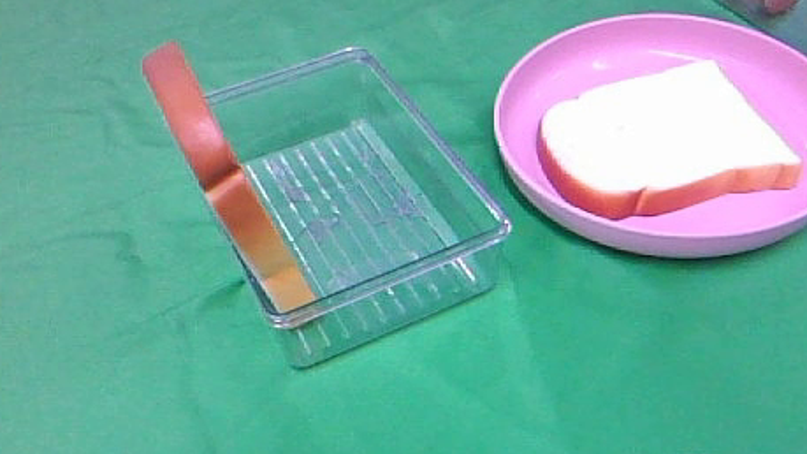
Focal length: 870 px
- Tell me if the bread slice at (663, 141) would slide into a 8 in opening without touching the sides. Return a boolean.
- true
